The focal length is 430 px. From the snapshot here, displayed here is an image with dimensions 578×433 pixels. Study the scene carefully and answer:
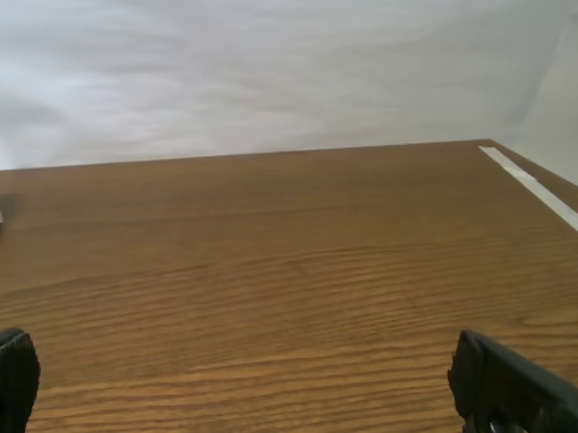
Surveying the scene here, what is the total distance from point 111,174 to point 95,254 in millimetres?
185

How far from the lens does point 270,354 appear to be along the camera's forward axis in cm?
32.2

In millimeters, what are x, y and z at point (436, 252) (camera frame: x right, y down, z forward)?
(150, 37, 460)

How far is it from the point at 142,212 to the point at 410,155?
41.4 cm

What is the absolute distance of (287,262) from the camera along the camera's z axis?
42.3 cm

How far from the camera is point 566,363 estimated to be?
34.1 centimetres

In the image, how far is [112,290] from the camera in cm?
36.7

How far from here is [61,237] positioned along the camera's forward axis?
42.9 cm

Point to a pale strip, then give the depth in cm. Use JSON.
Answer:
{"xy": [574, 220], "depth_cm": 54.1}

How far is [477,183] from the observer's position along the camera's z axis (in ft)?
1.998

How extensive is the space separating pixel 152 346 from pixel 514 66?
0.671 meters

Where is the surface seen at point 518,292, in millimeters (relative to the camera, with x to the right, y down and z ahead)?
(208, 70, 413)

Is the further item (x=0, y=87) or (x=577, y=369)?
(x=0, y=87)

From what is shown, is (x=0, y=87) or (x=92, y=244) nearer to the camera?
(x=92, y=244)

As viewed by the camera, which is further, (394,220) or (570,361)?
(394,220)

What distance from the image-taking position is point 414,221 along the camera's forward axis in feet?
1.673

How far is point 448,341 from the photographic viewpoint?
1.148 ft

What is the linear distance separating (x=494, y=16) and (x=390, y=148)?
0.744 feet
